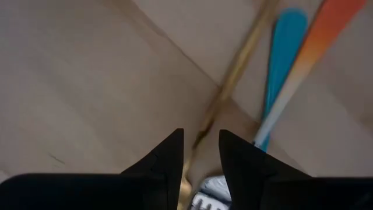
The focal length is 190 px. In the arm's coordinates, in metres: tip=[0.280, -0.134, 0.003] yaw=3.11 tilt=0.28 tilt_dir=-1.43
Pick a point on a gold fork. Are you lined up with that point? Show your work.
Gold fork: at (234, 81)
Going straight down, the gripper lands at: (204, 135)
Error right in the picture ~ 0.018 m
Error up in the picture ~ 0.034 m
Picture right, in the arm's axes = (cos(yaw), sin(yaw)) = (cos(3.11), sin(3.11)) = (-1.000, 0.032)
Picture up, in the arm's axes = (-sin(yaw), cos(yaw)) = (-0.032, -1.000)
Move = error right * picture right + error up * picture up = 0.018 * (-1.000, 0.032) + 0.034 * (-0.032, -1.000) = (-0.019, -0.033) m
Goal = tip + move = (0.280, -0.134) + (-0.019, -0.033) = (0.261, -0.167) m
Length of the move = sqrt((-0.019)**2 + (-0.033)**2) = 0.038 m
Lined up (within 0.02 m)? 0.038 >= 0.02, so no
